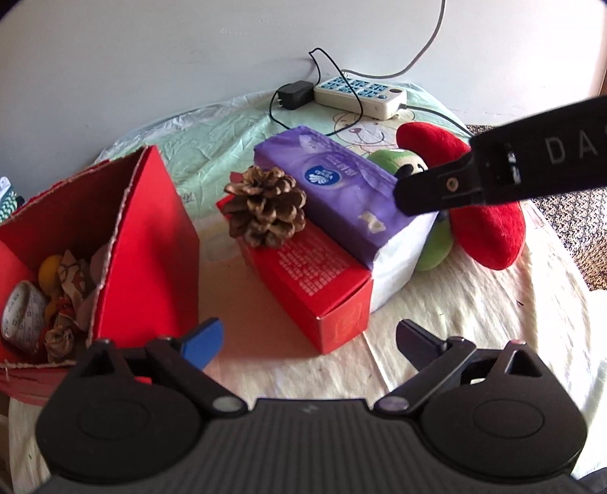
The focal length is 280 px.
Camera depth of the open red box at (99,243) relative to the pine cone: farther.
For the open red box at (99,243) to be centred across the width of the image, it must move to the right.
Horizontal move in the image needed to bring the flat red box at (307,273) to the open red box at (99,243): left.
Left/right direction to push the open red box at (99,243) to the pine cone: right.
